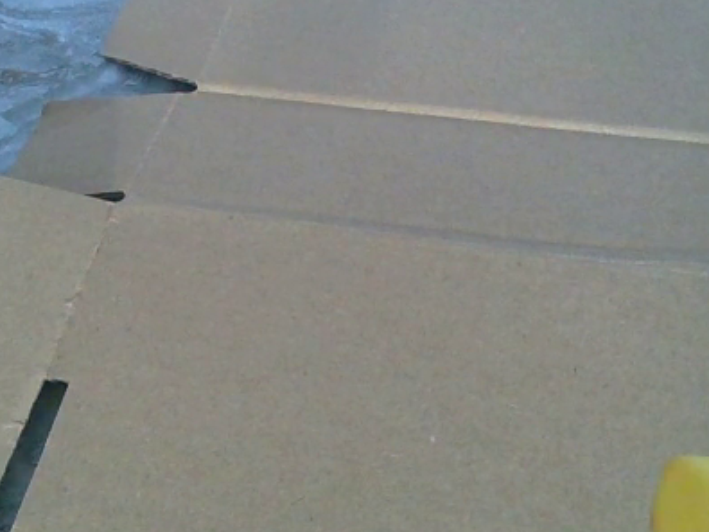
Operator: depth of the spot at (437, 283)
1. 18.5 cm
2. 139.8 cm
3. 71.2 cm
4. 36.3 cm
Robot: 1. 18.5 cm
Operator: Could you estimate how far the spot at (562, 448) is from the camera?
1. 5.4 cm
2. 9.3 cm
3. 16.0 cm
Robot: 3. 16.0 cm
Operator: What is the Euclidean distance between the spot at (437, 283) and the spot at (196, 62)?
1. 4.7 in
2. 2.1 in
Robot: 1. 4.7 in
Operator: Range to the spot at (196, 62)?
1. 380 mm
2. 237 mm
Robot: 2. 237 mm
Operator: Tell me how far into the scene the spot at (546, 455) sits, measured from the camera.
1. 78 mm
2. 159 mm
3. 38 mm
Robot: 2. 159 mm
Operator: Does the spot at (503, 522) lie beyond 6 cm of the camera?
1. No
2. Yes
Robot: 2. Yes
